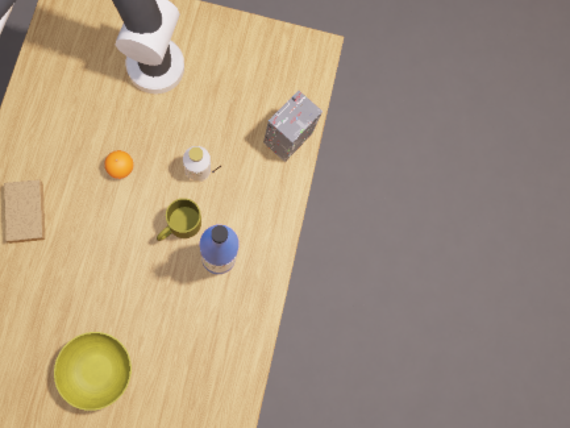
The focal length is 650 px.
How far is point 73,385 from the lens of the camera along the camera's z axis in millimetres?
1326

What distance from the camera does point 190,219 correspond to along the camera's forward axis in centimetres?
143.2

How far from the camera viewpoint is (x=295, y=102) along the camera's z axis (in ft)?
4.465

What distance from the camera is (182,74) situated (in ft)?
4.876

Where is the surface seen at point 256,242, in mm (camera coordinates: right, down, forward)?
(-65, 64, 1441)

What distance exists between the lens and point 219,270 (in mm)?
1346

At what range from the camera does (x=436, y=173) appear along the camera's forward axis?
7.347ft

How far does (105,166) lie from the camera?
1.396 metres

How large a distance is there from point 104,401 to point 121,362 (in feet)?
0.268

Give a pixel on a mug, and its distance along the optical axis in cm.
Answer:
(182,219), 143.0 cm

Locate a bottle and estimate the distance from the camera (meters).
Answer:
(196, 163), 1.354 meters

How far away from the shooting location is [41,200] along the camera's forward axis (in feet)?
4.553

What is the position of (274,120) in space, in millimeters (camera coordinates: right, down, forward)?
(-22, -195, 1348)

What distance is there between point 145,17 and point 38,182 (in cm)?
44.1

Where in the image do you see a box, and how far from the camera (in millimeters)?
(24, 211), 1372 millimeters

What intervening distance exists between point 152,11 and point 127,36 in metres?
0.082
